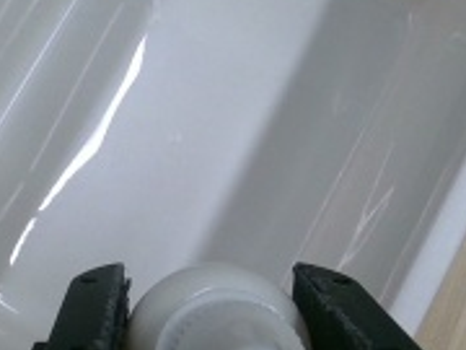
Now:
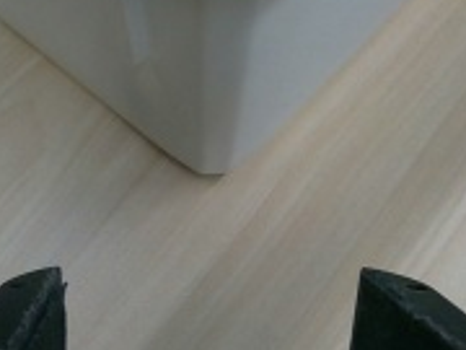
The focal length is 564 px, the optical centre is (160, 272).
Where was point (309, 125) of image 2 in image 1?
hidden
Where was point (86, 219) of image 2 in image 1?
out of view
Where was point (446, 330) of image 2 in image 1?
on the gripper
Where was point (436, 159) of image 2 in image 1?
out of view
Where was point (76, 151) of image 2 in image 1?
out of view
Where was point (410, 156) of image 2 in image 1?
out of view
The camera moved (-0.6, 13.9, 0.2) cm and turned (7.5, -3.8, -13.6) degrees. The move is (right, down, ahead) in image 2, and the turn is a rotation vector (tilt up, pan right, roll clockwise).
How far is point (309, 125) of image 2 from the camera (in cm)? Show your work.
Same point in image 1: hidden, so can't triangulate
Estimated depth ≈ 23.3 cm
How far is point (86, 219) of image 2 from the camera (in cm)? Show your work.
Same point in image 1: out of view, so can't triangulate
Estimated depth ≈ 22.7 cm
